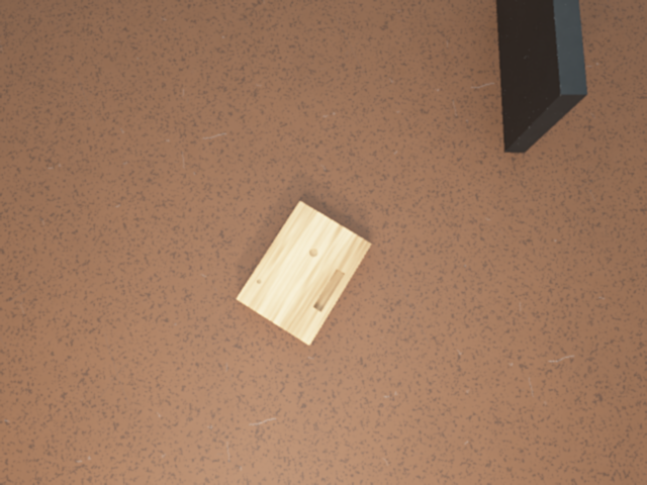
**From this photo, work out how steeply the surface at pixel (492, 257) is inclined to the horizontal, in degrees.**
0

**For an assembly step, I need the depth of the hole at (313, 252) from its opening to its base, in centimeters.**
0.4

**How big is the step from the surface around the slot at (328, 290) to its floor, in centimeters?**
0.8

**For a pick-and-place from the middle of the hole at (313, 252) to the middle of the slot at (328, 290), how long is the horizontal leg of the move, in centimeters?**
3.8

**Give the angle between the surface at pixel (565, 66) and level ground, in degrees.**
0

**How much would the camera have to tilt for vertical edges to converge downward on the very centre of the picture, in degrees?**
11

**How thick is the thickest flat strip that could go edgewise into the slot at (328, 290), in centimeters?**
0.9

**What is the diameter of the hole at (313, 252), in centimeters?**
0.8

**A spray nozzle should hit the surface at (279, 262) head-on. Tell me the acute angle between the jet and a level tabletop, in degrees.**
90

